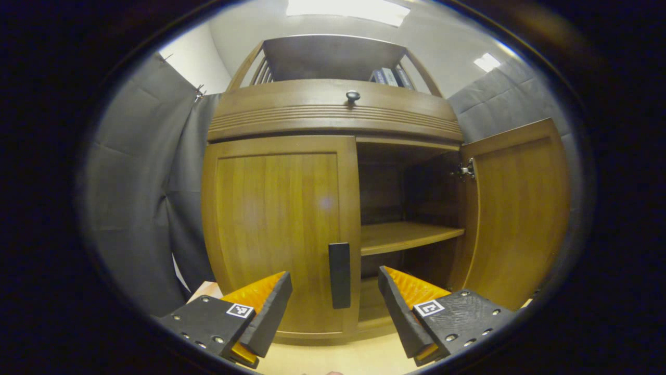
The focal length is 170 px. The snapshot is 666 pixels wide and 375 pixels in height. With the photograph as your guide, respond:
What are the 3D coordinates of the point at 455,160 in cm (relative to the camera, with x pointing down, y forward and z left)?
(-8.9, 34.8, -32.6)

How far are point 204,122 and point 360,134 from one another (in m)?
1.024

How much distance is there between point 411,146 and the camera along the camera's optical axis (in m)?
0.333

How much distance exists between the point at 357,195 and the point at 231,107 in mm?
346

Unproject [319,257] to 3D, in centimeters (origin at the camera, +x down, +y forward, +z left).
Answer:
(13.8, 27.9, 2.3)

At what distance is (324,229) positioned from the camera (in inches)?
11.13

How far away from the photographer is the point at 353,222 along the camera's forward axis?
0.290 m

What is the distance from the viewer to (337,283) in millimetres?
260

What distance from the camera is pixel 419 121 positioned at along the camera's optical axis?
1.033 ft

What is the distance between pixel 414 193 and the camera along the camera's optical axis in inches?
22.34

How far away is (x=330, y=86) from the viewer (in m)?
0.307

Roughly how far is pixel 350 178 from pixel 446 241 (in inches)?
14.48

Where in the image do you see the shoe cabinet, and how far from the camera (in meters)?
(333, 155), 0.290 meters

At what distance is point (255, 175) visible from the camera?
26.7 cm

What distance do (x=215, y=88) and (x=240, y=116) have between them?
1637mm

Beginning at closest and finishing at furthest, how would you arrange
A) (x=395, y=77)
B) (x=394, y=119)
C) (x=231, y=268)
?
(x=231, y=268) < (x=394, y=119) < (x=395, y=77)

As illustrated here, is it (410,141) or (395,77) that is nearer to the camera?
(410,141)
